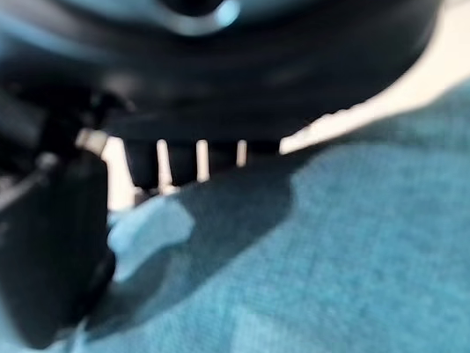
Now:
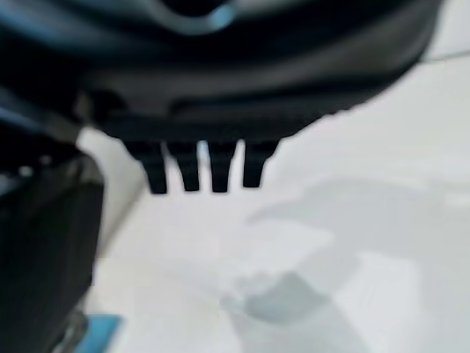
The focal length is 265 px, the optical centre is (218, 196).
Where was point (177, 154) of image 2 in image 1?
on the gripper
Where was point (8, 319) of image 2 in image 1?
on the gripper
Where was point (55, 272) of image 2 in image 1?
on the gripper
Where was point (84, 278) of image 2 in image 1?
on the gripper
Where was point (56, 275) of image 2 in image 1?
on the gripper
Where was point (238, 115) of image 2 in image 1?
on the gripper
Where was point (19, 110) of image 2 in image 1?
on the gripper
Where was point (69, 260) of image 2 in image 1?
on the gripper
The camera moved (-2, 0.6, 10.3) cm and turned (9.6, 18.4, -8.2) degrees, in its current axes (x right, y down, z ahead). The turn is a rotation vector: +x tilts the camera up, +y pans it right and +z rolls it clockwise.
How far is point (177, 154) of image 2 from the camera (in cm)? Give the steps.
In image 1: it moves with the camera, so can't triangulate
Depth ≈ 10.5 cm
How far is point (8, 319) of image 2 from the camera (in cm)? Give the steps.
In image 1: it moves with the camera, so can't triangulate
Depth ≈ 7.5 cm
